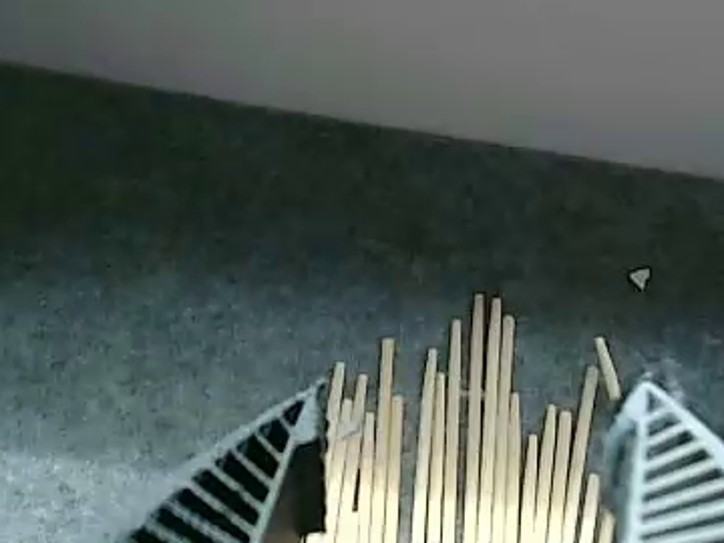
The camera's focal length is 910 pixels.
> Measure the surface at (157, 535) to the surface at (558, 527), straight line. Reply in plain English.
It's about 0.308 m.
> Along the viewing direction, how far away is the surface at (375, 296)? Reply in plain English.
Approximately 0.429 m.
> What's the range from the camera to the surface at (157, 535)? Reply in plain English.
Somewhere near 0.099 m.
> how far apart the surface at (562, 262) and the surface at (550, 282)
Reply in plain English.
approx 0.014 m
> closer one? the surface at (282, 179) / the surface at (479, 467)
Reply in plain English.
The surface at (479, 467) is closest.
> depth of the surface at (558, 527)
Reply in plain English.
Looks like 0.379 m.
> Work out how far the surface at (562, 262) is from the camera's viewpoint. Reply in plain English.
Estimated at 0.449 m.
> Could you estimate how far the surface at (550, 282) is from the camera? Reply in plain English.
The camera is 0.442 m from the surface at (550, 282).
